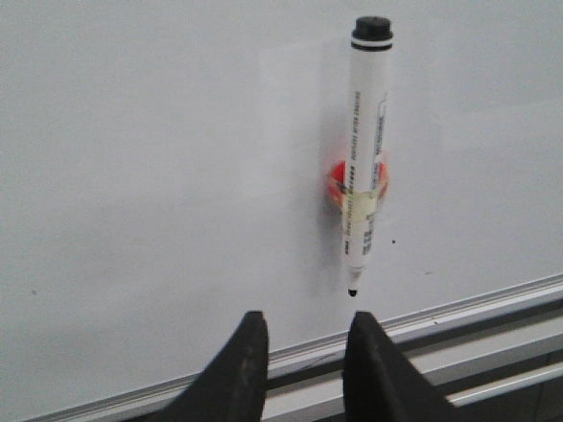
> Straight-line distance from the fingertips of the gripper to the red magnet at (x=334, y=181): greater than 20 cm?
No.
> Tell me the move, in the camera's own directions (left/right, up/down, forward/back), that brings the red magnet at (x=334, y=181) to where the marker at (x=365, y=154) is. Give it in centimetres. No need to be exact.
Right 1 cm, up 1 cm and back 2 cm.
